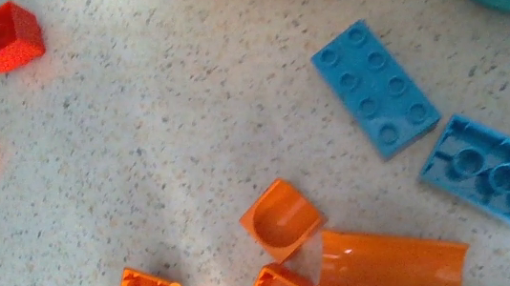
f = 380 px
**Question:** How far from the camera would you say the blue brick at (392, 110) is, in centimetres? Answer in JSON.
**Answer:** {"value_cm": 17.6}

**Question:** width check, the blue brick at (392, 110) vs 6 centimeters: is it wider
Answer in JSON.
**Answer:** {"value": false}

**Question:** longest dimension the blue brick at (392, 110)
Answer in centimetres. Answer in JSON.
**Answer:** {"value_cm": 6.4}

